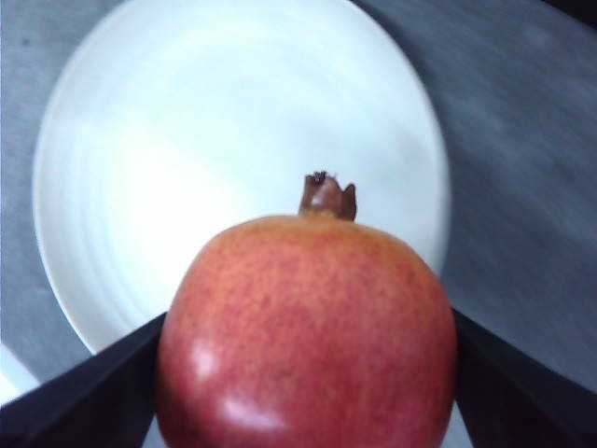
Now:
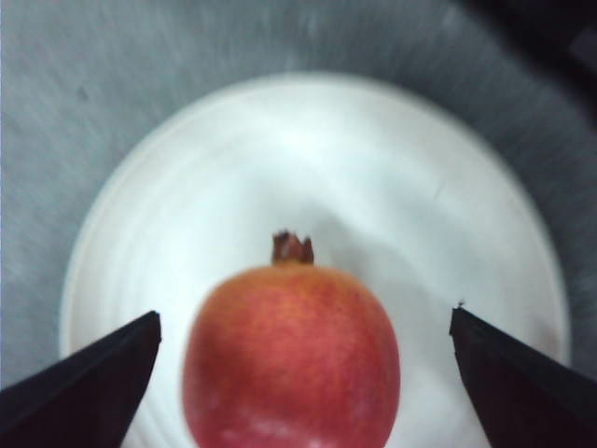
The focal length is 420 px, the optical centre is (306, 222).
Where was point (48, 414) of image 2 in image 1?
on the gripper
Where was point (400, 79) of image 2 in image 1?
out of view
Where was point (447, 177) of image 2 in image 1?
[341, 54]
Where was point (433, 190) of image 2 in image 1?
[331, 69]
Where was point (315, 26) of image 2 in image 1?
out of view
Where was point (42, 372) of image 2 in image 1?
on the gripper
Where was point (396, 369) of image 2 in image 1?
moved
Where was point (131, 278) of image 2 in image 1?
[97, 193]
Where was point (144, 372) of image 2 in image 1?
on the gripper
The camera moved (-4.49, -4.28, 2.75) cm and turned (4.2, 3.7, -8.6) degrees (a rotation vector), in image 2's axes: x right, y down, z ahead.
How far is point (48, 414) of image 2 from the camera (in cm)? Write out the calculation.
In image 1: it moves with the camera, so can't triangulate
Estimated depth ≈ 7.5 cm
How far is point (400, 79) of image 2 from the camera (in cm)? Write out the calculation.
In image 1: out of view, so can't triangulate
Estimated depth ≈ 19.3 cm
